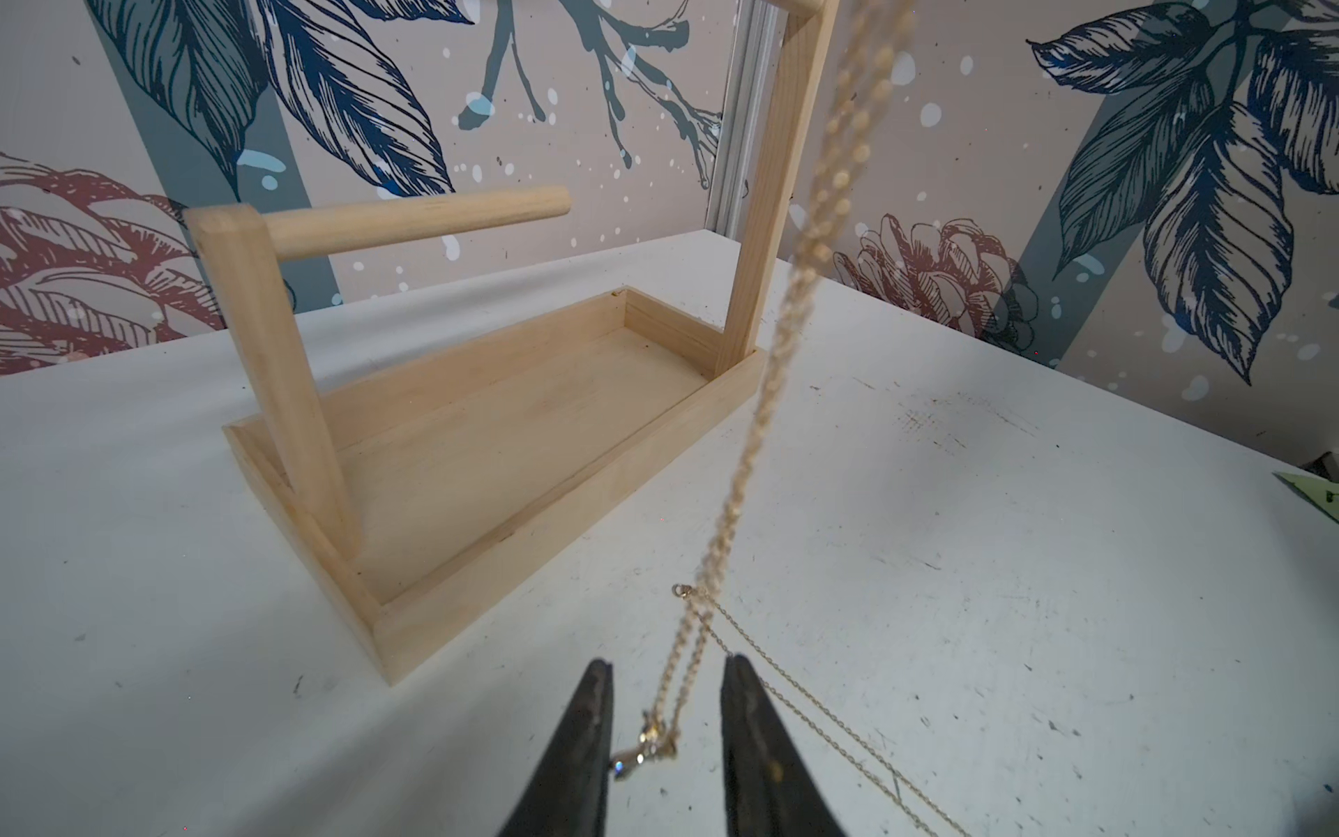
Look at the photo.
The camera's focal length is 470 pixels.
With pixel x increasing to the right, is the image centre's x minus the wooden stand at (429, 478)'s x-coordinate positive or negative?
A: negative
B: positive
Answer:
B
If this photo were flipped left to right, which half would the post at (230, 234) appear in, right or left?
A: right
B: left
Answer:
A
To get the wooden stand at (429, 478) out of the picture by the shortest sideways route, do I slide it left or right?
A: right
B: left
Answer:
B
